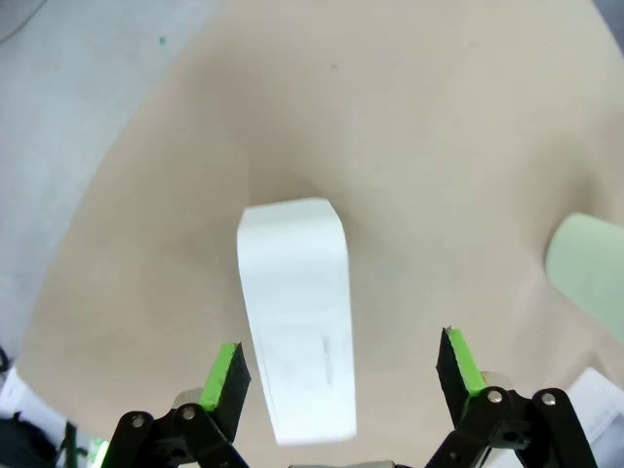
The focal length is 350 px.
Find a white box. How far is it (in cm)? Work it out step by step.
Location: (297, 311)
Edge pixels: (251, 330), (351, 315)
Apparent size = √((351 - 251)² + (330 - 315)²) = 101 px
Physical size ≈ 4.7 cm
Depth = focal length × physical size / apparent size = 350 × 4.7 / 101 = 16.3 cm
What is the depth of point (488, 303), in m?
0.255
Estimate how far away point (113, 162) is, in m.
0.197
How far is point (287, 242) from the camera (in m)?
0.150
